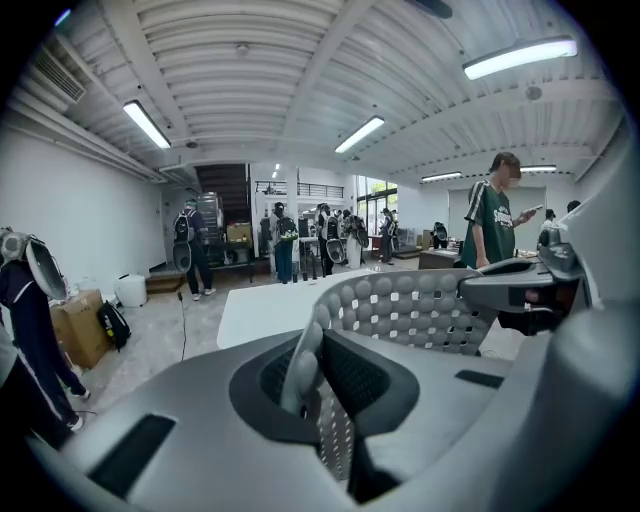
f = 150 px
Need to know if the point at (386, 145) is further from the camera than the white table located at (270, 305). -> yes
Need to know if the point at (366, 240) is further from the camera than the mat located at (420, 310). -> yes
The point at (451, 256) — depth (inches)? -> The depth is 57.6 inches.
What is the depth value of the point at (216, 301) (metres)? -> That's 2.072 metres.
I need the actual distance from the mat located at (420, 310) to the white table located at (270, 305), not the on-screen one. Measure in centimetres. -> Close to 96.8 centimetres.
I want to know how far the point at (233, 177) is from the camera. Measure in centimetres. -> Around 329.7 centimetres.
